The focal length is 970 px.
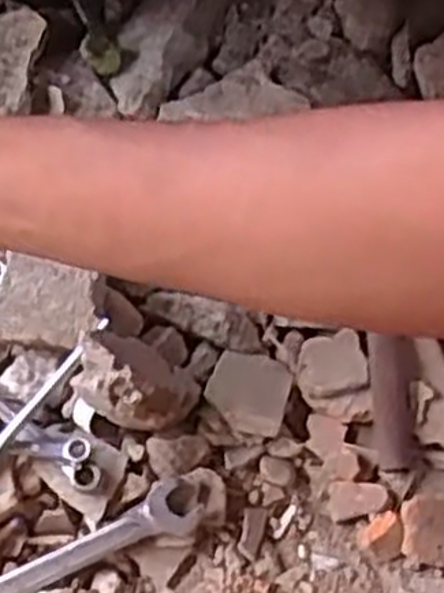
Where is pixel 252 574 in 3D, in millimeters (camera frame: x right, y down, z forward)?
(19, 173, 598)

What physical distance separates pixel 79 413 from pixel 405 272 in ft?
1.05

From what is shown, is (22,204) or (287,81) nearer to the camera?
(22,204)

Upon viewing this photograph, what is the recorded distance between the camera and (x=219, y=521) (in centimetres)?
60.3

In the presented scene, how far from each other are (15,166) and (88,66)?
338 mm

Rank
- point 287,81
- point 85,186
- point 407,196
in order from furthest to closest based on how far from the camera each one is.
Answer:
point 287,81 > point 85,186 > point 407,196

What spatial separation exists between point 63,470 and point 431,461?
234 mm

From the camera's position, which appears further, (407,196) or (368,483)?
(368,483)

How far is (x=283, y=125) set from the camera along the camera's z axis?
1.153 ft

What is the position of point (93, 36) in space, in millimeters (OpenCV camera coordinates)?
(-89, -180, 688)

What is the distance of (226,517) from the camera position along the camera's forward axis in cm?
61.1

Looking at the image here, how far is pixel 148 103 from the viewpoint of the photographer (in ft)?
2.26

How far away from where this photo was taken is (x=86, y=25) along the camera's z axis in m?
0.71

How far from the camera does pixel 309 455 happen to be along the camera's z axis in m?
0.63

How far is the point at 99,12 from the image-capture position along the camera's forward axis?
0.71 m

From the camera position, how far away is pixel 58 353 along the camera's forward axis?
0.61m

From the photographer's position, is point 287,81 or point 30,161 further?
point 287,81

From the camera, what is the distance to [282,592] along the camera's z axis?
1.958 feet

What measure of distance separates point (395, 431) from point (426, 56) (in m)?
0.27

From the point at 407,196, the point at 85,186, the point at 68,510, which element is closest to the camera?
the point at 407,196

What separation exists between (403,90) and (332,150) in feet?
1.29

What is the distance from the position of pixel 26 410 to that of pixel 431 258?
0.34 metres

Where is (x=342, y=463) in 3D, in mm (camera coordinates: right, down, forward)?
(77, 107, 617)
